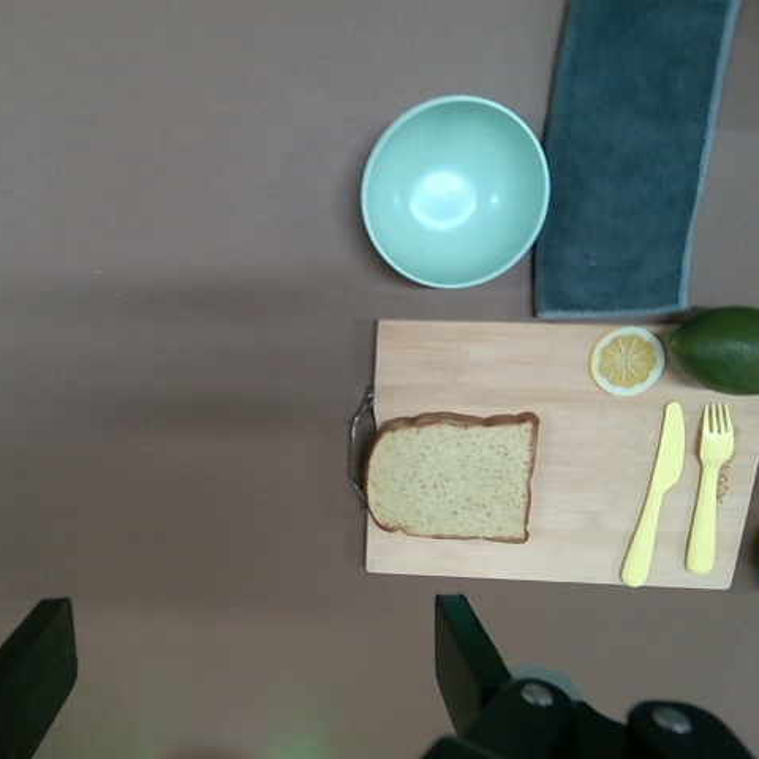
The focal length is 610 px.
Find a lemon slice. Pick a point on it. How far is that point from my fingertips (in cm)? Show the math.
Where the fingertips would meet: pixel (255, 604), depth: about 16.4 cm
Lemon slice: pixel (628, 356), depth: about 49.8 cm
Forward = object depth - fingertip depth = 49.8 - 16.4 = 33.4 cm
Right of the fingertips: about 28.3 cm
Down from the fingertips: about -8.1 cm
Distance = sqrt(forward^2 + right^2 + down^2) = sqrt(33.4^2 + 28.3^2 + (-8.1)^2) = 44.5 cm
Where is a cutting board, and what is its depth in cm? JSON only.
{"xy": [467, 367], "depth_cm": 51.4}
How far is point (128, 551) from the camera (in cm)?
58.9
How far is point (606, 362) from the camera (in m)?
0.501
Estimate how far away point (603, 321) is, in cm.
50.3
